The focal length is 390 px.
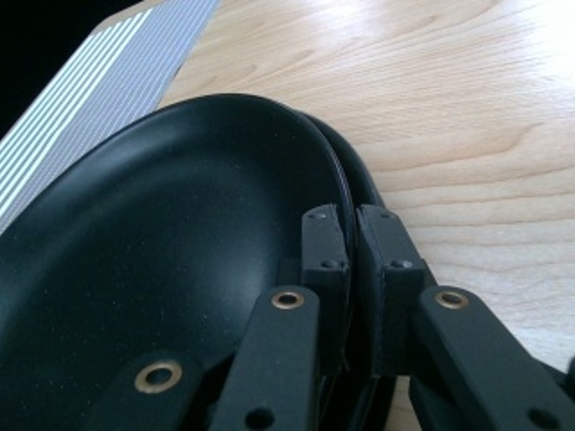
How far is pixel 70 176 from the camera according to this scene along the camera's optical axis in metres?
0.222

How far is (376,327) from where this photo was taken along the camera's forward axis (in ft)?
0.256

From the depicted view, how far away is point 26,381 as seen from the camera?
0.184m

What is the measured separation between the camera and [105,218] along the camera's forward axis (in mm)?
217

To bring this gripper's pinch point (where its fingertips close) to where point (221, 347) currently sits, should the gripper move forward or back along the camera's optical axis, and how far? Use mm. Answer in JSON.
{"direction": "forward", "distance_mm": 35}

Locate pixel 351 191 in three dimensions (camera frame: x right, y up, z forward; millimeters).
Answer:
(22, 8, 130)

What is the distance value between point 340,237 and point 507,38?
0.165 meters

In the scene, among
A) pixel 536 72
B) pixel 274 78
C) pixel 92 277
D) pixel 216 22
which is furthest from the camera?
pixel 216 22

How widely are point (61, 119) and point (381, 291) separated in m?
0.483

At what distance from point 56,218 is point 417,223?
0.620 ft

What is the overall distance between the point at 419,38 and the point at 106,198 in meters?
0.197

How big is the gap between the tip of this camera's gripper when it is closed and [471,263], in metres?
0.056

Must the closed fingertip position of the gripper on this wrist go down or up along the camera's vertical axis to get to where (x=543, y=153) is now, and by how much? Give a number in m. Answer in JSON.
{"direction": "up", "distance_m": 0.030}

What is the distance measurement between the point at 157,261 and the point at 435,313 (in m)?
0.154

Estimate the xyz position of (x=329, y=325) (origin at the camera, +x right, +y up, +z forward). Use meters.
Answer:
(0.009, -0.023, 0.079)

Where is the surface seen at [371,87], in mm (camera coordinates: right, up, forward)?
(47, 72, 217)

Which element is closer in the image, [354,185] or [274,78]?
[354,185]

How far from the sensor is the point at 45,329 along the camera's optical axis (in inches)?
7.77

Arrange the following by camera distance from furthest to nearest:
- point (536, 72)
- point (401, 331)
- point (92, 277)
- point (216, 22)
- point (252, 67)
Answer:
point (216, 22) → point (252, 67) → point (92, 277) → point (536, 72) → point (401, 331)

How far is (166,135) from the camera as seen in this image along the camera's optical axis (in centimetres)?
21.4

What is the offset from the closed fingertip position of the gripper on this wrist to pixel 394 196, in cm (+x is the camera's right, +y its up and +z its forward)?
(3.0, 1.5, 5.7)

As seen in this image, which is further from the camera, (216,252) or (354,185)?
(216,252)

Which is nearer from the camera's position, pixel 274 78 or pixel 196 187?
pixel 196 187

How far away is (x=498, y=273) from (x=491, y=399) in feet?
0.305

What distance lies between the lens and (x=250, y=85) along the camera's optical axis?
28.6 cm

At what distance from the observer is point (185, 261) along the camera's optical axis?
18.5 cm

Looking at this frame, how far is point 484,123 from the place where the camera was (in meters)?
0.165
